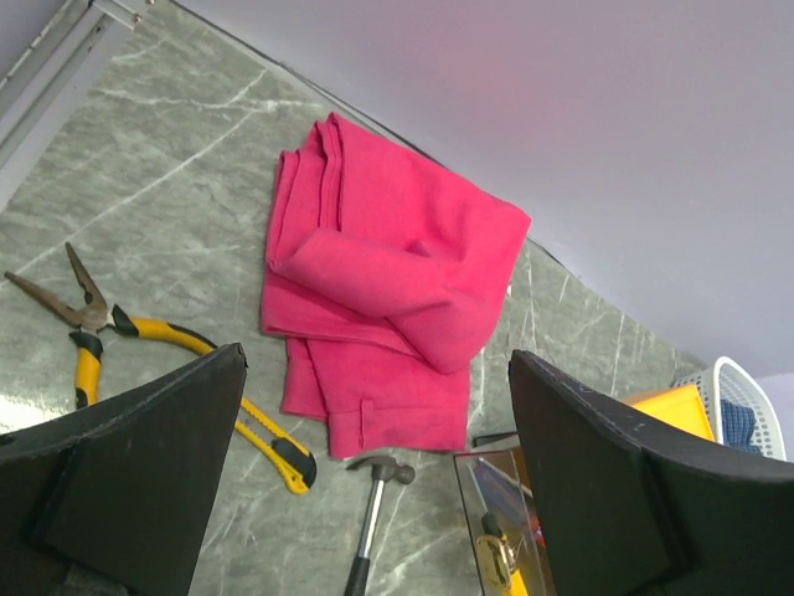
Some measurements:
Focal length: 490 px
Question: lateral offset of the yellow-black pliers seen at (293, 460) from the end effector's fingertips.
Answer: For the yellow-black pliers seen at (293, 460): 0.078 meters left.

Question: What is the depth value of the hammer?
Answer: Roughly 0.439 meters.

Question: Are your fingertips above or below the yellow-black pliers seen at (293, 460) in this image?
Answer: In the image, the fingertips are above the yellow-black pliers seen at (293, 460).

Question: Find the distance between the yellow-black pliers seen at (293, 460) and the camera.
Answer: 0.396 meters, roughly.

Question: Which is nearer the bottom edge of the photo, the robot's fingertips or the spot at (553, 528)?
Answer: The spot at (553, 528) is nearer the bottom of the photo than the robot's fingertips.

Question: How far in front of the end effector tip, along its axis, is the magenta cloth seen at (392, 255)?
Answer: The magenta cloth: 0.221 meters.

